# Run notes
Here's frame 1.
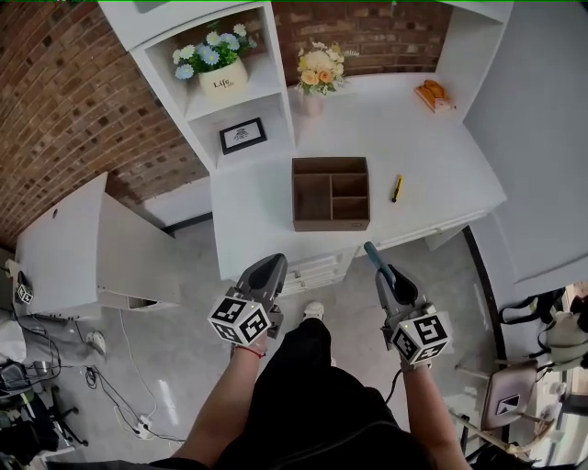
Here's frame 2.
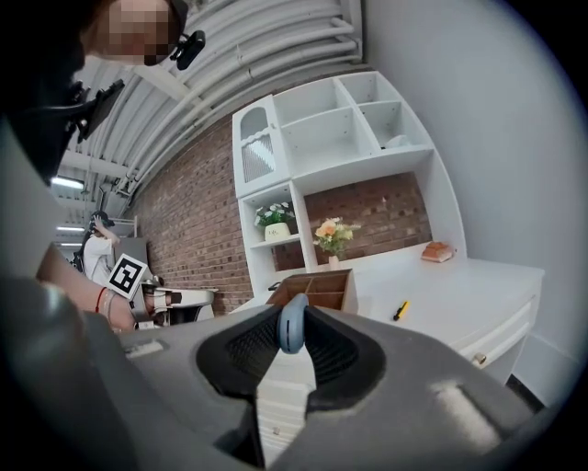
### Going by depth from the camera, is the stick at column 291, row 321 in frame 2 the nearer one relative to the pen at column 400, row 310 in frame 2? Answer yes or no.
yes

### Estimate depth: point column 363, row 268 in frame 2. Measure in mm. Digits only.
698

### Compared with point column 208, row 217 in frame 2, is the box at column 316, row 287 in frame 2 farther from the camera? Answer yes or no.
no

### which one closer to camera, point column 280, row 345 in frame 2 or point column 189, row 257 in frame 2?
point column 280, row 345 in frame 2

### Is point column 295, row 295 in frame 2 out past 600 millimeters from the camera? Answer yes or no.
no

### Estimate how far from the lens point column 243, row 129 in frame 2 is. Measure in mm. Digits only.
685

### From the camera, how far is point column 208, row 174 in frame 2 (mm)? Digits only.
1173

